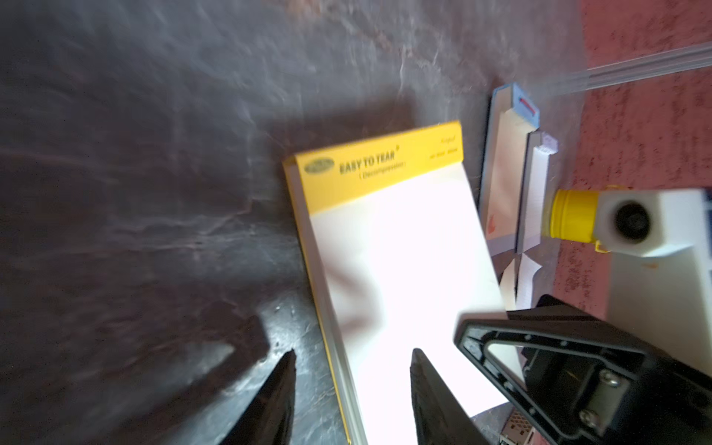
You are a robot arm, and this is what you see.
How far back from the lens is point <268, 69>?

3.5 inches

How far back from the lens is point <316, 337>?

4.6 inches

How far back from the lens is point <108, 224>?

2.6 inches

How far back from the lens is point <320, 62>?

4.0 inches

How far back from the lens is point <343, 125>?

4.5 inches

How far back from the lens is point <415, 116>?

5.9 inches

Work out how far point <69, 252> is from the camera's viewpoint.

2.4 inches

